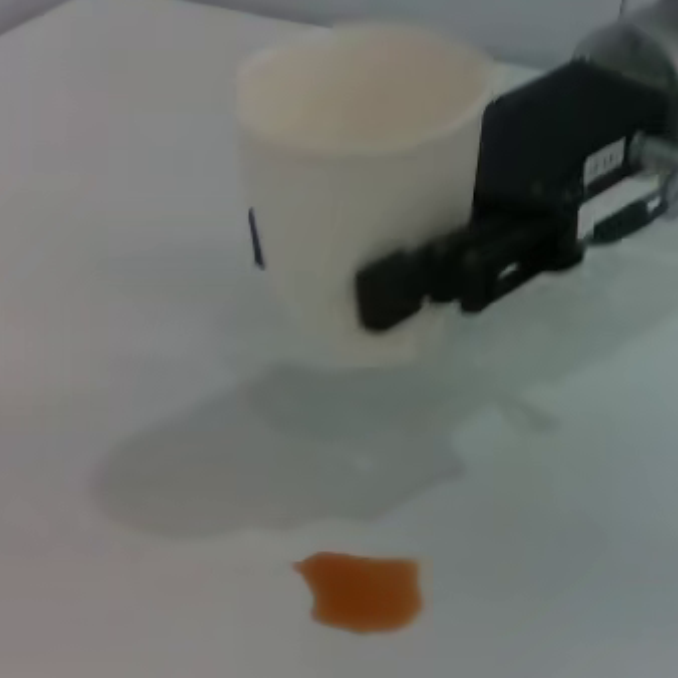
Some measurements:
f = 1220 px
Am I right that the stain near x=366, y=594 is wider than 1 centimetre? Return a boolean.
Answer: True
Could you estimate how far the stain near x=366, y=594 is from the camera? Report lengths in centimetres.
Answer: 37.7 centimetres.
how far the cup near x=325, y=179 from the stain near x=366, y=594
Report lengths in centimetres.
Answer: 13.0 centimetres.
